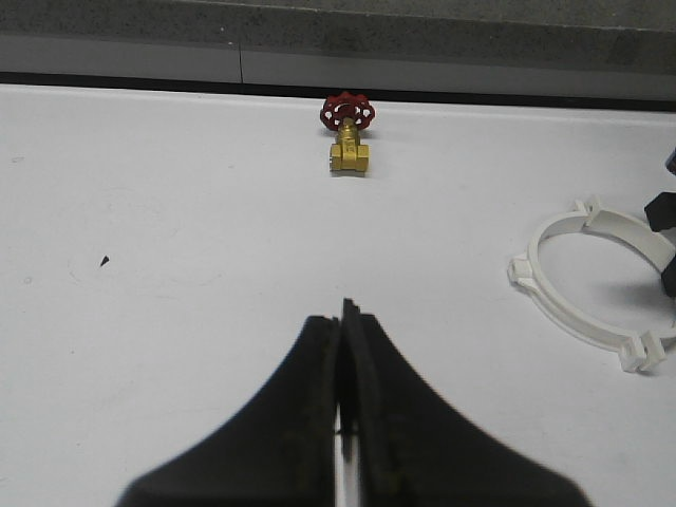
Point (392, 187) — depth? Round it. Its depth is about 47 centimeters.
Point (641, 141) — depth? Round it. Its depth is about 54 centimeters.
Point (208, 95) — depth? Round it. Its depth is about 54 centimeters.
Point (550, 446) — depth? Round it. Its depth is about 32 centimeters.
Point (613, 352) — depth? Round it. Its depth is about 37 centimeters.
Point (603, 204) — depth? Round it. Its depth is about 44 centimeters.
